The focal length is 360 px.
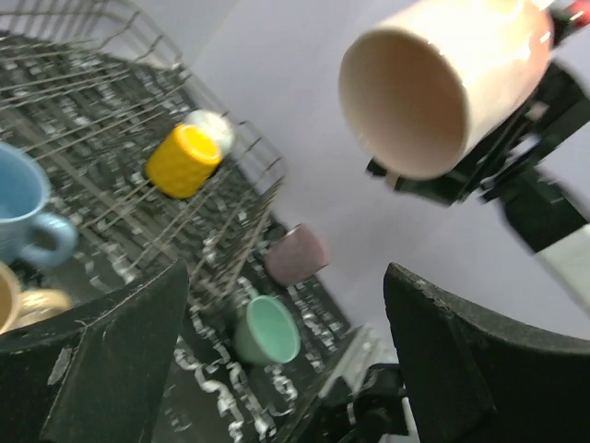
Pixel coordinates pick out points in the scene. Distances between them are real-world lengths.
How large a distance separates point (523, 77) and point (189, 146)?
0.439 m

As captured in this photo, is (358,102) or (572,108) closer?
(358,102)

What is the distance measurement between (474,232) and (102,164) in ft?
2.068

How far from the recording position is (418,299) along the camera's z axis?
10.8cm

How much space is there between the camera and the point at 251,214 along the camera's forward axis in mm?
724

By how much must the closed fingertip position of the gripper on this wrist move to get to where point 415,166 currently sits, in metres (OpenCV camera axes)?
(0.075, -0.052, 0.060)

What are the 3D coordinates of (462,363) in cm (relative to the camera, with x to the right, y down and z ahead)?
(3.9, 3.1, 8.1)

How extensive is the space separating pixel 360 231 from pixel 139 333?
2.219 ft

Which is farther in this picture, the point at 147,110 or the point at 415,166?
the point at 147,110

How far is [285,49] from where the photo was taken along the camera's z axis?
30.24 inches

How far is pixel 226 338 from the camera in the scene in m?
0.500

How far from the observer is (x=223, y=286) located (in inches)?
16.88

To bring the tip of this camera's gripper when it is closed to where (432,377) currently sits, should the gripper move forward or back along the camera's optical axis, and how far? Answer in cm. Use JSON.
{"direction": "back", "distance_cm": 5.2}

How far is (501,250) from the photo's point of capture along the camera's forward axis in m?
0.640

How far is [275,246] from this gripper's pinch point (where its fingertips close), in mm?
509

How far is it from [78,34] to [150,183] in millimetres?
322

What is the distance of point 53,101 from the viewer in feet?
1.701

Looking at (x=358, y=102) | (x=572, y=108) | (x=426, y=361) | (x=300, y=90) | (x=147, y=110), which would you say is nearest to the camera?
(x=426, y=361)

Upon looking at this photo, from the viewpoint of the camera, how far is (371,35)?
0.614 ft

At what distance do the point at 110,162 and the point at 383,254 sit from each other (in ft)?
1.725

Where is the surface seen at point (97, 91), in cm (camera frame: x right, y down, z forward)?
(-32.0, -22.1, 60.0)

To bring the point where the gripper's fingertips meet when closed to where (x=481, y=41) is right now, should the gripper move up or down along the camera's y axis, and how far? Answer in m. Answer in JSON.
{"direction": "up", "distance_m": 0.104}

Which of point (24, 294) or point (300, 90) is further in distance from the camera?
point (300, 90)

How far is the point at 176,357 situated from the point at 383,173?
0.333 metres

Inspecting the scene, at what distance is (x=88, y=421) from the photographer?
0.078 m

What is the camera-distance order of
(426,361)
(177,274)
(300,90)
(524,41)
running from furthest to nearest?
(300,90), (524,41), (177,274), (426,361)

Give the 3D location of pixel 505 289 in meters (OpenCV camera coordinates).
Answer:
(0.393, 0.118, 0.648)
